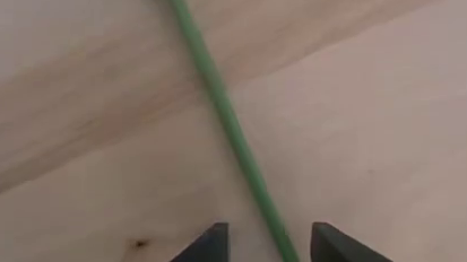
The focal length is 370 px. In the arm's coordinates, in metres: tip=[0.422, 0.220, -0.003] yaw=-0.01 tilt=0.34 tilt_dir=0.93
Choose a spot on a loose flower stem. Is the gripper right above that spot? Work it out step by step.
Loose flower stem: pixel (239, 148)
Going straight down, the gripper lands at: (261, 242)
Offset right in the picture ≈ -0.007 m
Offset up in the picture ≈ 0.028 m
Picture right, in the arm's axes = (cos(yaw), sin(yaw)) = (cos(-0.01), sin(-0.01)) = (1.000, -0.010)
Picture up, in the arm's axes = (-sin(yaw), cos(yaw)) = (0.010, 1.000)
Move = offset right × picture right + offset up × picture up = -0.007 × (1.000, -0.010) + 0.028 × (0.010, 1.000) = (-0.007, 0.028) m
Goal = tip + move = (0.422, 0.220) + (-0.007, 0.028) = (0.415, 0.248) m
Distance to move = √((-0.007)² + 0.028²) = 0.029 m
Lined up (within 0.02 m)? 0.029 ≥ 0.02, so no
